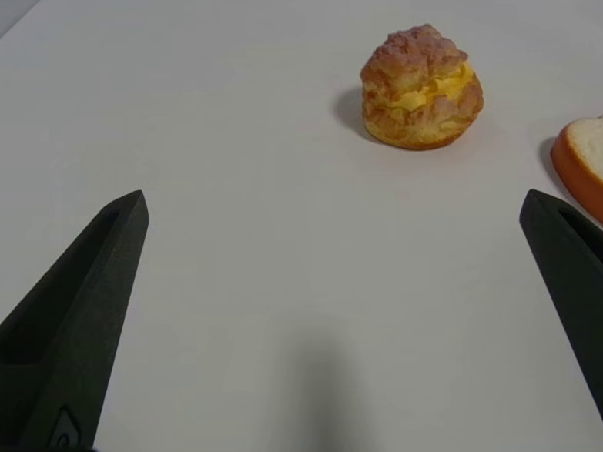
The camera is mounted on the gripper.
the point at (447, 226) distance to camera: 10.5 inches
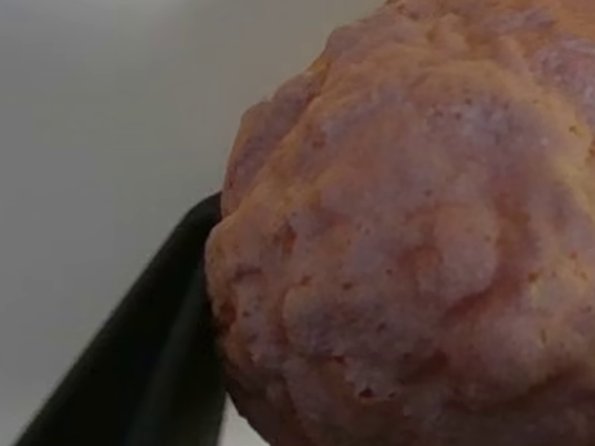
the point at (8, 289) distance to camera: 6.2 inches
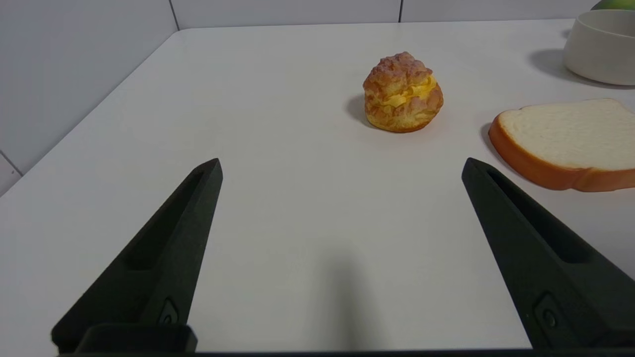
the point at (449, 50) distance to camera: 18.7 inches
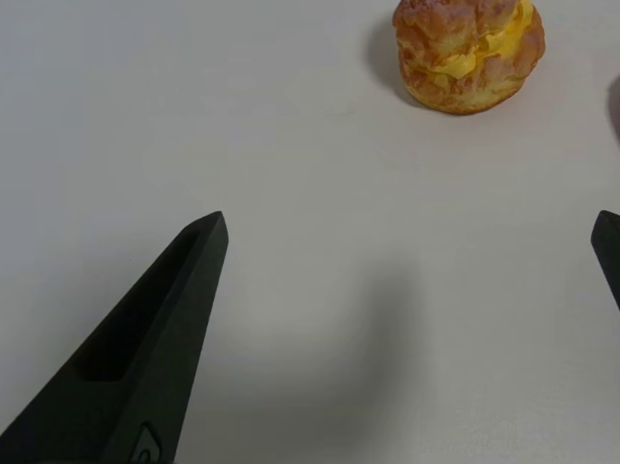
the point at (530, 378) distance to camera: 7.8 inches
